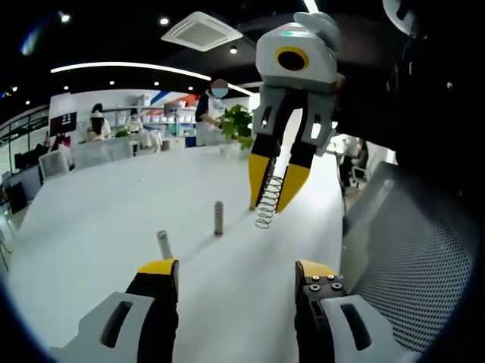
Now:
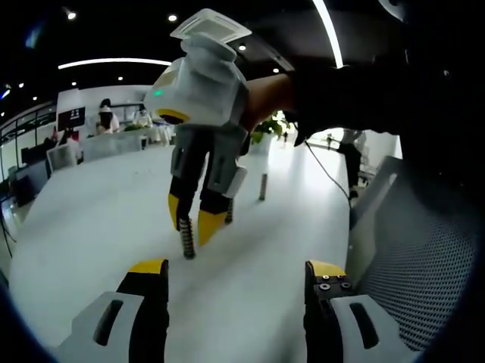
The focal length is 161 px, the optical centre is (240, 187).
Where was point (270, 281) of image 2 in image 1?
[263, 295]
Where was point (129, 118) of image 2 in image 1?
[120, 123]
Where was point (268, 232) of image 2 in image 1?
[260, 244]
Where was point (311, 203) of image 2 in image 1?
[303, 211]
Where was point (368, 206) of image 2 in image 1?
[362, 213]
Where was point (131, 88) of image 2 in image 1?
[122, 93]
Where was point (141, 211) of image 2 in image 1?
[132, 224]
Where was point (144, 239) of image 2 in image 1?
[136, 254]
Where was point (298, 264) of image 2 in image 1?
[290, 276]
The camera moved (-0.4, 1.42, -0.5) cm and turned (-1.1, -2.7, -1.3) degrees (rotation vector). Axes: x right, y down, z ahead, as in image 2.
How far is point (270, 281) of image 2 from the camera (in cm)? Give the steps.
Same point in image 1: (263, 295)
Lens distortion: too large to triangulate
Depth ≈ 15.6 cm
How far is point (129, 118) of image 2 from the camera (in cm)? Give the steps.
Same point in image 1: (120, 123)
Lens distortion: too large to triangulate
Depth ≈ 349.7 cm
